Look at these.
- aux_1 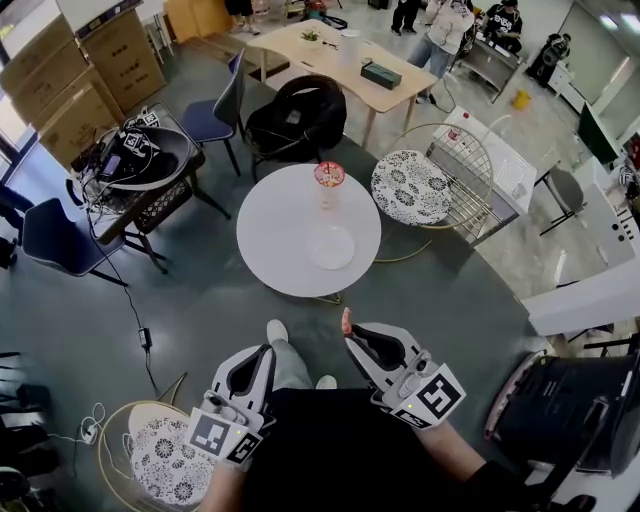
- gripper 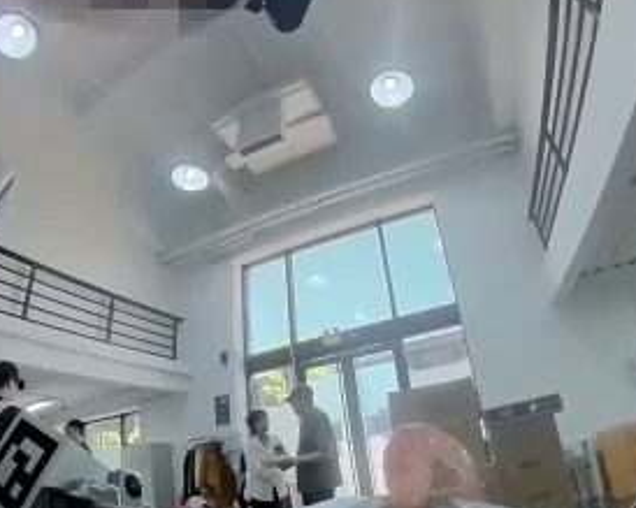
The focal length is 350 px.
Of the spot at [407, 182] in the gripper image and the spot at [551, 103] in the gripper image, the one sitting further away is the spot at [407, 182] in the gripper image.
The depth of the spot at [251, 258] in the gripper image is 19.4 ft.
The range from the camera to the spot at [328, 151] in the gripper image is 17.8 ft.
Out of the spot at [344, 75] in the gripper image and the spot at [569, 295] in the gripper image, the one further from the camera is the spot at [344, 75] in the gripper image.
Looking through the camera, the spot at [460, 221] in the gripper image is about 14.8 ft away.
